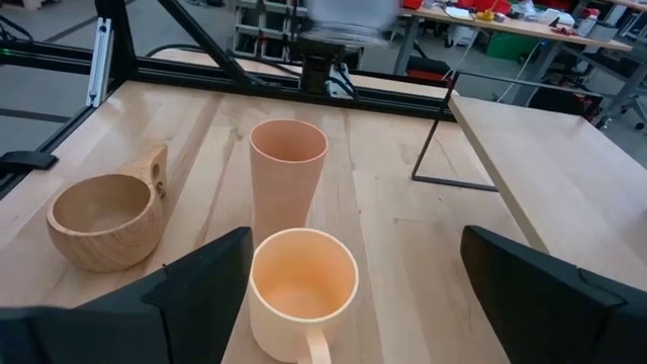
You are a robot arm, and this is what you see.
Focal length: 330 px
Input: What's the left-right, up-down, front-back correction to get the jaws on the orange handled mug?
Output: 0.031 m to the left, 0.142 m down, 0.168 m forward.
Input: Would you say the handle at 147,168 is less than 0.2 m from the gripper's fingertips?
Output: No.
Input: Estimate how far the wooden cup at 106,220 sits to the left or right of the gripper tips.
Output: 0.250 m to the left.
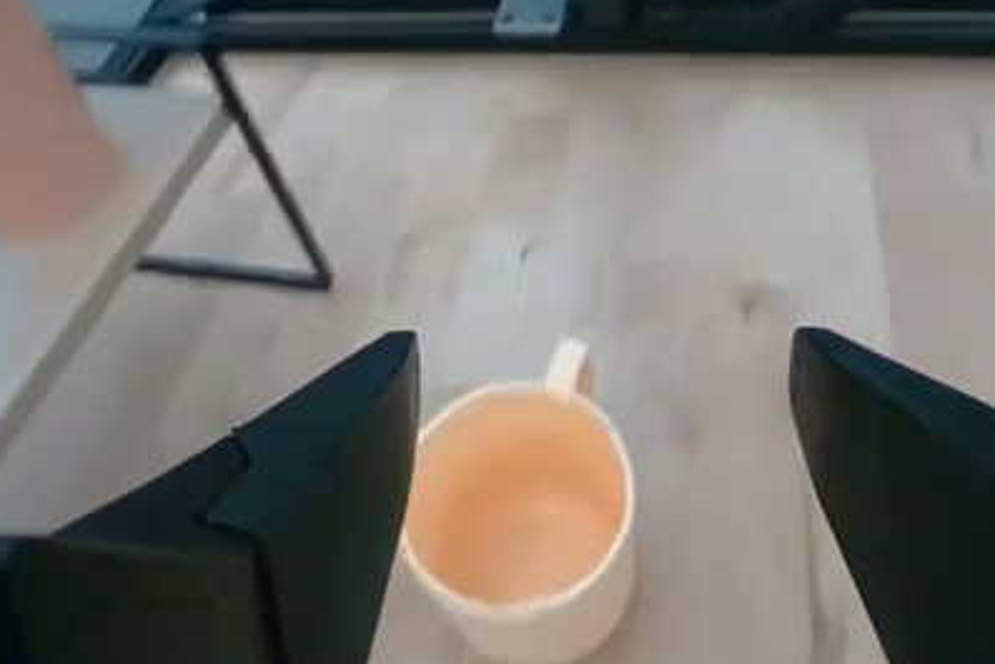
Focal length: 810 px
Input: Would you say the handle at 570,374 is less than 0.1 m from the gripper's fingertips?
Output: No.
